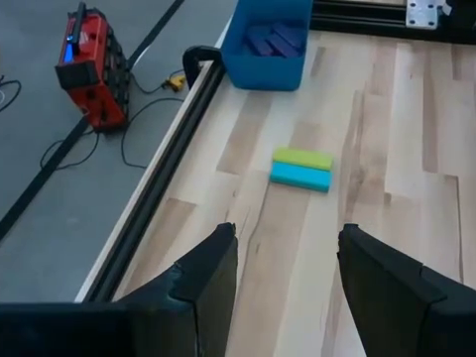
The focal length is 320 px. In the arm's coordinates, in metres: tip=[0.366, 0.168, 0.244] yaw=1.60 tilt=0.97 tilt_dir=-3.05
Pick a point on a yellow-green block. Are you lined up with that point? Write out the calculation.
Yellow-green block: pixel (308, 159)
Where the gripper would land if it went straight down: (295, 350)
Gap right in the image ≈ 0.031 m
Gap up in the image ≈ 0.218 m
Image right, in the arm's axes = (cos(yaw), sin(yaw)) = (cos(1.60), sin(1.60)) = (-0.029, 1.000)
Image up, in the arm's axes = (-sin(yaw), cos(yaw)) = (-1.000, -0.029)
Move = gap right × image right + gap up × image up = 0.031 × (-0.029, 1.000) + 0.218 × (-1.000, -0.029) = (-0.219, 0.025) m
Goal = tip + move = (0.366, 0.168) + (-0.219, 0.025) = (0.147, 0.193) m
Length of the move = √((-0.219)² + 0.025²) = 0.220 m
Lined up (within 0.02 m)? 0.220 ≥ 0.02, so no
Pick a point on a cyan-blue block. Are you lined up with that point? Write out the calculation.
Cyan-blue block: pixel (312, 178)
Where the gripper would land if it went straight down: (295, 350)
Gap right in the image ≈ 0.034 m
Gap up in the image ≈ 0.188 m
Image right, in the arm's axes = (cos(yaw), sin(yaw)) = (cos(1.60), sin(1.60)) = (-0.029, 1.000)
Image up, in the arm's axes = (-sin(yaw), cos(yaw)) = (-1.000, -0.029)
Move = gap right × image right + gap up × image up = 0.034 × (-0.029, 1.000) + 0.188 × (-1.000, -0.029) = (-0.189, 0.029) m
Goal = tip + move = (0.366, 0.168) + (-0.189, 0.029) = (0.177, 0.197) m
Length of the move = √((-0.189)² + 0.029²) = 0.191 m
Lined up (within 0.02 m)? 0.191 ≥ 0.02, so no
